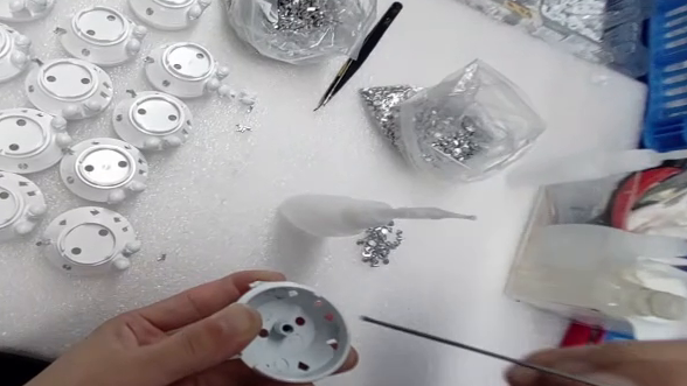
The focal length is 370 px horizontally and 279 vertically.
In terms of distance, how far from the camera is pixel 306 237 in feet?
0.746

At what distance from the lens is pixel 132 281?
6.55 inches

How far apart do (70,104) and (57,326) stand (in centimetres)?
14.4

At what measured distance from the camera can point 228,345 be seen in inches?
4.95

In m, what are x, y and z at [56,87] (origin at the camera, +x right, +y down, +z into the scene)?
(-0.128, -0.068, 0.140)

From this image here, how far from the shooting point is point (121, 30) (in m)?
0.161

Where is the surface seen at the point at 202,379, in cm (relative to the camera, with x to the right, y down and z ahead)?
(-5.4, 10.2, 14.7)

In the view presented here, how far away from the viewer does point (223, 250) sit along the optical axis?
7.76 inches

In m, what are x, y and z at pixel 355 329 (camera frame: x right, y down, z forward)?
(0.005, 0.104, 0.239)

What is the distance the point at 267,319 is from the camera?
0.153m

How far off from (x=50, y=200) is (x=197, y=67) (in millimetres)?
121

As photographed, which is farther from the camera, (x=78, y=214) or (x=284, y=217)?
(x=284, y=217)

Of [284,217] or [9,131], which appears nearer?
[9,131]

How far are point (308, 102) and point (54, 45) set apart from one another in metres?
0.156

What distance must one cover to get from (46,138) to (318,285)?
180 mm

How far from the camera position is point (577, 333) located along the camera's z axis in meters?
0.329

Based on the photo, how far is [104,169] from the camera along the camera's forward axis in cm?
14.9

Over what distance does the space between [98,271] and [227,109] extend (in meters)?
0.138

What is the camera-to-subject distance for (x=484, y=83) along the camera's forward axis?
0.262 m

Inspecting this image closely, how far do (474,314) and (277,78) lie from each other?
23.3cm
